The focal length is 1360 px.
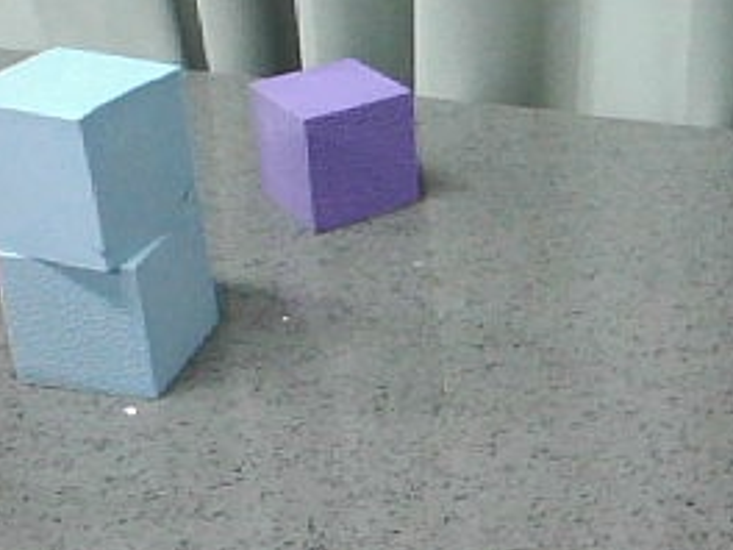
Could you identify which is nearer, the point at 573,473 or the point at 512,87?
the point at 573,473

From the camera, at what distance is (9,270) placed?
21.15 inches

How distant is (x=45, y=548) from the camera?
1.546ft

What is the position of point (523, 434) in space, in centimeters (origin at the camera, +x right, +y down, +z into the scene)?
(5.9, 6.0, 50.9)

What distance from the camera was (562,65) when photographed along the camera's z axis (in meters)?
0.81

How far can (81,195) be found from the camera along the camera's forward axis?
0.50 m

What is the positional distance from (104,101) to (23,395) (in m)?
0.13

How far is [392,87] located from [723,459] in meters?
0.26

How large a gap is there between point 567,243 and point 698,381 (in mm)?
129

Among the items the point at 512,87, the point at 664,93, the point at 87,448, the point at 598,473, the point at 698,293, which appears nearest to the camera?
the point at 598,473

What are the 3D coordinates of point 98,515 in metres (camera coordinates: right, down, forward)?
(-0.093, 0.084, 0.486)

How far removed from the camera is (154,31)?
34.88 inches

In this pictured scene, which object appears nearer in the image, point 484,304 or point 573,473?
point 573,473

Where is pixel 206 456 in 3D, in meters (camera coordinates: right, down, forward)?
(-0.059, 0.067, 0.511)

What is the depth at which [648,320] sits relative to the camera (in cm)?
57.5

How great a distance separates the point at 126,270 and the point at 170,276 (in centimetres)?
3.2

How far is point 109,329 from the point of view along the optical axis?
535 mm

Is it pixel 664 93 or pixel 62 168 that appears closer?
pixel 62 168

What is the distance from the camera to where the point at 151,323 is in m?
0.54

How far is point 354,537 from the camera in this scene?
0.46 m

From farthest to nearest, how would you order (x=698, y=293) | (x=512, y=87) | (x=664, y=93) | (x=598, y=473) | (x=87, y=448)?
(x=512, y=87), (x=664, y=93), (x=698, y=293), (x=87, y=448), (x=598, y=473)

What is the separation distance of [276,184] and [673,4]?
0.24 metres

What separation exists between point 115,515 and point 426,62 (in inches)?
16.44
